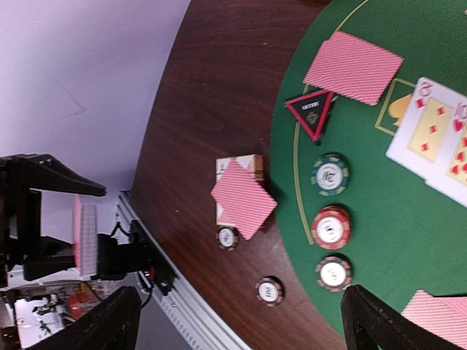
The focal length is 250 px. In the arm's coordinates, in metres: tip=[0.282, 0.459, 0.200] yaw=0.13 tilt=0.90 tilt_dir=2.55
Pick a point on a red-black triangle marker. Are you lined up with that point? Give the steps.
Red-black triangle marker: at (312, 113)
Going straight down, the gripper lands at: (363, 242)
Gap right in the image ≈ -0.041 m
Gap up in the image ≈ 0.139 m
Image right, in the arm's axes = (cos(yaw), sin(yaw)) = (cos(0.13), sin(0.13)) = (0.992, 0.130)
Image up, in the arm's axes = (-sin(yaw), cos(yaw)) = (-0.130, 0.992)
Move = gap right × image right + gap up × image up = -0.041 × (0.992, 0.130) + 0.139 × (-0.130, 0.992) = (-0.059, 0.133) m
New position = tip + move = (0.282, 0.459) + (-0.059, 0.133) = (0.223, 0.592) m
Distance to move = √((-0.059)² + 0.133²) = 0.145 m
Lined up (within 0.02 m)? 0.145 ≥ 0.02, so no
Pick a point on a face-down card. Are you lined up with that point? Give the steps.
Face-down card: at (352, 67)
Going straight down, the gripper lands at: (363, 242)
Gap right in the image ≈ 0.012 m, after correcting for the viewing angle (in raw pixels, the point is left of the landing spot)
Gap up in the image ≈ 0.180 m
Image right, in the arm's axes = (cos(yaw), sin(yaw)) = (cos(0.13), sin(0.13)) = (0.992, 0.130)
Image up, in the arm's axes = (-sin(yaw), cos(yaw)) = (-0.130, 0.992)
Move = gap right × image right + gap up × image up = 0.012 × (0.992, 0.130) + 0.180 × (-0.130, 0.992) = (-0.011, 0.180) m
New position = tip + move = (0.282, 0.459) + (-0.011, 0.180) = (0.271, 0.639) m
Distance to move = √((-0.011)² + 0.180²) = 0.180 m
Lined up (within 0.02 m)? 0.180 ≥ 0.02, so no
